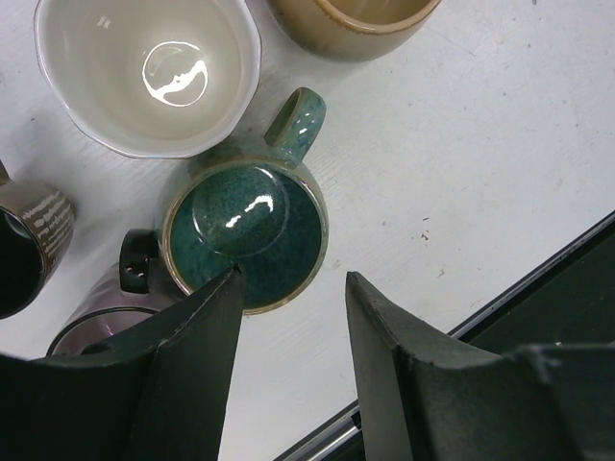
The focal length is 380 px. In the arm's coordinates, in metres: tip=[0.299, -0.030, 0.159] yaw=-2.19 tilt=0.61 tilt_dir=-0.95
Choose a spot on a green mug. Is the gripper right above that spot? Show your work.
Green mug: pixel (245, 235)
Going straight down, the gripper lands at: (259, 200)
Offset right in the image: about -0.011 m
Offset up in the image: about -0.026 m
Image right, in the arm's axes = (cos(yaw), sin(yaw)) = (cos(-2.19), sin(-2.19)) = (-0.580, -0.814)
Image up, in the arm's axes = (-sin(yaw), cos(yaw)) = (0.814, -0.580)
Move = offset right * image right + offset up * image up = -0.011 * (-0.580, -0.814) + (-0.026) * (0.814, -0.580) = (-0.015, 0.024) m
New position = tip + move = (0.299, -0.030) + (-0.015, 0.024) = (0.284, -0.006) m
Distance to move = sqrt((-0.015)^2 + 0.024^2) = 0.028 m
Lined up (within 0.02 m)? 0.028 >= 0.02, so no
